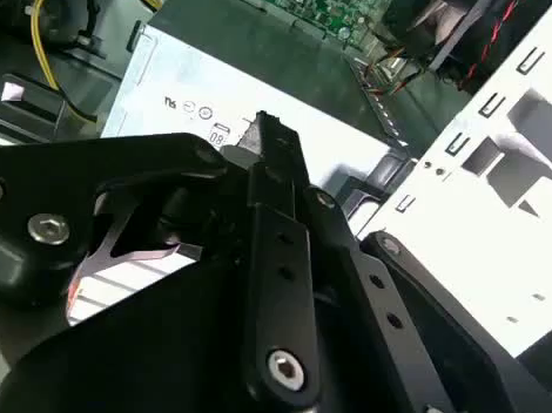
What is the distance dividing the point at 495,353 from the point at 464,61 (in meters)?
0.146

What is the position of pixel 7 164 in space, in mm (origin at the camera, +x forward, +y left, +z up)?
(80, 48, 7)

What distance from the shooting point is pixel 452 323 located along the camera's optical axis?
10.4 cm

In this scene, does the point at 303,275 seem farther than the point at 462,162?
No

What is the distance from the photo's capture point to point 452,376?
0.327ft

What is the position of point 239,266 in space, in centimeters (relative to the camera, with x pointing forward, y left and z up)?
(9.1, 0.7, -1.2)

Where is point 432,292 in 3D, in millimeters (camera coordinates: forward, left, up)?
(111, -36, -20)

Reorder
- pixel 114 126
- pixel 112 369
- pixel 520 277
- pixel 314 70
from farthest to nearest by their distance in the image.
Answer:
1. pixel 520 277
2. pixel 314 70
3. pixel 114 126
4. pixel 112 369

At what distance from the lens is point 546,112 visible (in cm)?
37.8

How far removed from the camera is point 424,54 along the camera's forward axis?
0.767ft

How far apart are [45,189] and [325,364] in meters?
0.058

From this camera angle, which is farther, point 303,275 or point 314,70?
point 314,70

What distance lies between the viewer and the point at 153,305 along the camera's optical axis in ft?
0.246

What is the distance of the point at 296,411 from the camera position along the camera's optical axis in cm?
6.3

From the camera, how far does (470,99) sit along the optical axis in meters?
0.210

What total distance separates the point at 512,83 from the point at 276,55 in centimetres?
11.7

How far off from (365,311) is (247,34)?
21.1 cm

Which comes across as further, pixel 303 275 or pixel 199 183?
pixel 199 183

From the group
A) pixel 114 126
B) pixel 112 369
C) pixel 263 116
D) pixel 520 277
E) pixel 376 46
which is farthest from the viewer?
pixel 520 277

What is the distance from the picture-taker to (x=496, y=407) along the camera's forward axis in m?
0.088

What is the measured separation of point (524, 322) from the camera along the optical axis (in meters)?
0.550

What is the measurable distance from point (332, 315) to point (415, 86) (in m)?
0.217

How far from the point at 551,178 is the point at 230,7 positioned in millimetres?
284
